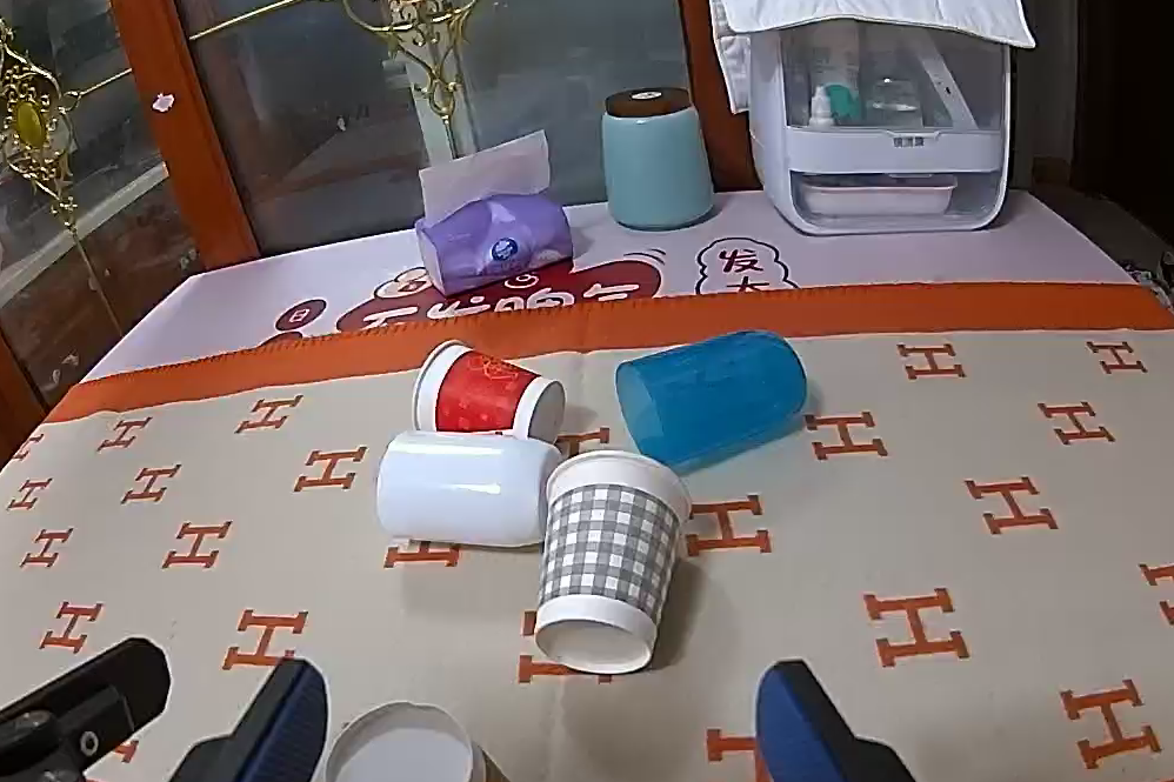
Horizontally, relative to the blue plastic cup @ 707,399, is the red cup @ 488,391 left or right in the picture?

left

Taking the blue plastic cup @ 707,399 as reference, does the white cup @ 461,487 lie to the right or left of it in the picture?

left

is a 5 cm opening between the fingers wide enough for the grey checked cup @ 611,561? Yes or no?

no

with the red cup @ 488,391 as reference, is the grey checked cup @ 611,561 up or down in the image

down

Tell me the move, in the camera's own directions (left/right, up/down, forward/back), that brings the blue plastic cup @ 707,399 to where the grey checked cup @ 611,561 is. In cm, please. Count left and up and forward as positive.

[6.5, -8.1, -9.4]

